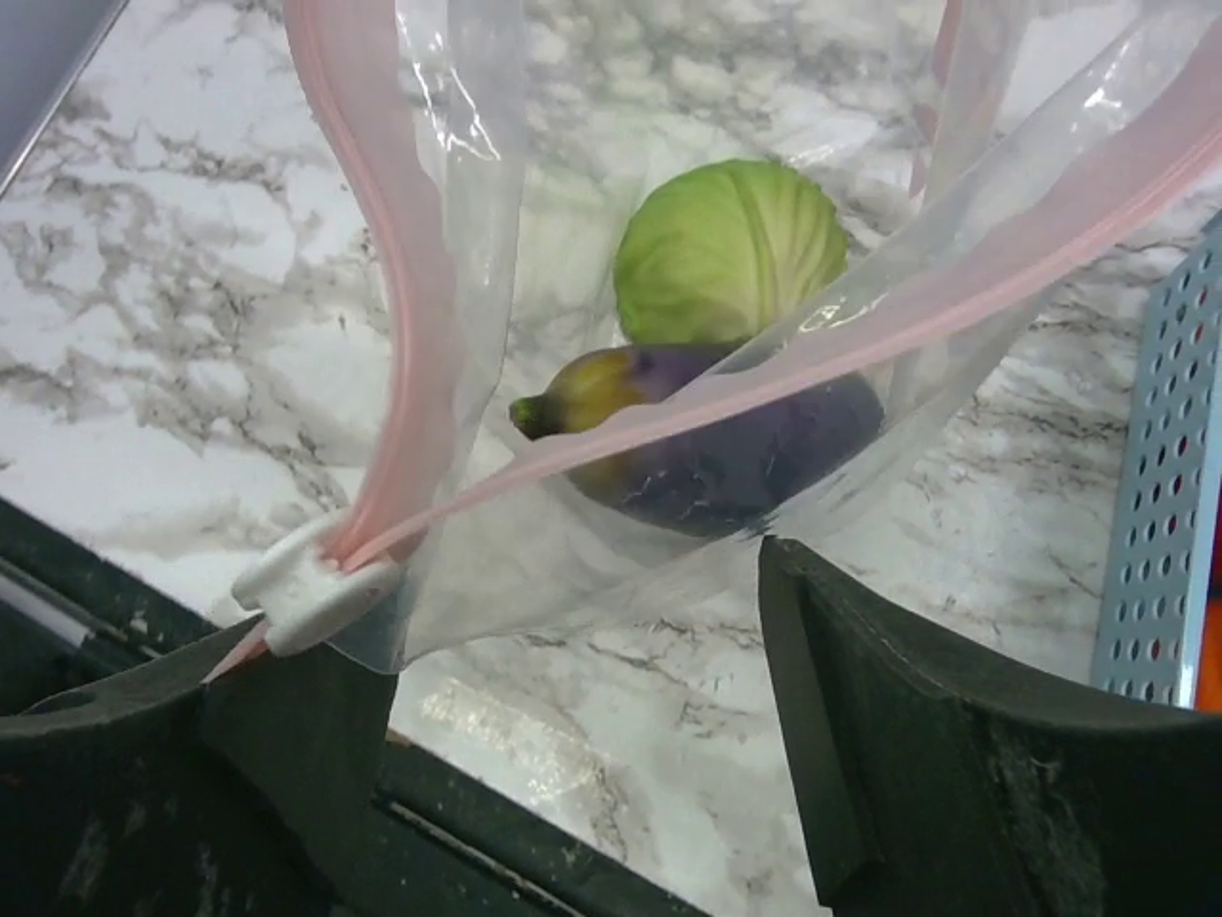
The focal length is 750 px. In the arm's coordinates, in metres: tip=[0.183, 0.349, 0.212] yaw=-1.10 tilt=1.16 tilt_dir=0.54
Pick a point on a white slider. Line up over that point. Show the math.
White slider: pixel (316, 589)
Going straight down, the gripper lands at: (686, 627)
Gap right in the picture ≈ -0.025 m
Gap up in the picture ≈ -0.011 m, after correcting for the viewing angle (in raw pixels, the point is above the landing spot)
Picture right, in the arm's axes = (cos(yaw), sin(yaw)) = (cos(-1.10), sin(-1.10)) = (0.454, -0.891)
Picture up, in the arm's axes = (-sin(yaw), cos(yaw)) = (0.891, 0.454)
Move = gap right * picture right + gap up * picture up = -0.025 * (0.454, -0.891) + (-0.011) * (0.891, 0.454) = (-0.021, 0.017) m
Goal = tip + move = (0.183, 0.349) + (-0.021, 0.017) = (0.162, 0.366) m
Distance to move = sqrt((-0.021)^2 + 0.017^2) = 0.027 m
Lined up before moving (within 0.02 m)? 0.027 >= 0.02, so no
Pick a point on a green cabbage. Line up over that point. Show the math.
Green cabbage: pixel (732, 249)
Going straight down, the gripper lands at: (686, 627)
Gap right in the picture ≈ 0.032 m
Gap up in the picture ≈ 0.133 m
Picture right, in the arm's axes = (cos(yaw), sin(yaw)) = (cos(-1.10), sin(-1.10)) = (0.454, -0.891)
Picture up, in the arm's axes = (-sin(yaw), cos(yaw)) = (0.891, 0.454)
Move = gap right * picture right + gap up * picture up = 0.032 * (0.454, -0.891) + 0.133 * (0.891, 0.454) = (0.133, 0.032) m
Goal = tip + move = (0.183, 0.349) + (0.133, 0.032) = (0.316, 0.381) m
Distance to move = sqrt(0.133^2 + 0.032^2) = 0.137 m
Lined up before moving (within 0.02 m)? 0.137 >= 0.02, so no
